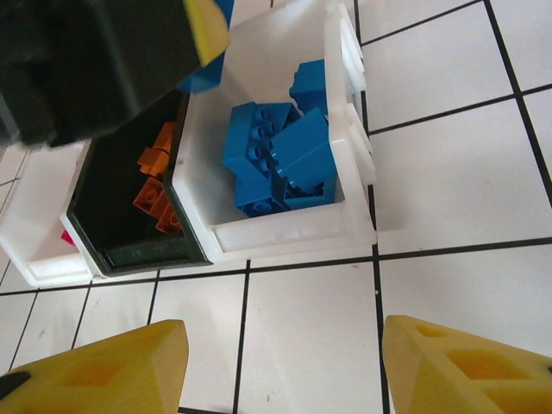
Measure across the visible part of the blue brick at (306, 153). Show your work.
Real size ≈ 4.4 cm
Endpoints: (288, 126), (324, 180)
Apparent size = √((324 − 288)² + (180 − 126)²) = 65 px
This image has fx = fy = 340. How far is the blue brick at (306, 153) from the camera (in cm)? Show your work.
Distance = focal length × real size ÷ apparent size = 340 × 4.4 ÷ 65 = 23.0 cm
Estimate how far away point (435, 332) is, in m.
0.078
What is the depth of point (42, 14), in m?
0.108
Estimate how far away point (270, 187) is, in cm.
24.4
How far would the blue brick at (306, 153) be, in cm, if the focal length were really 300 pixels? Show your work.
Distance = focal length × real size ÷ apparent size = 300 × 4.4 ÷ 65 = 20.3 cm
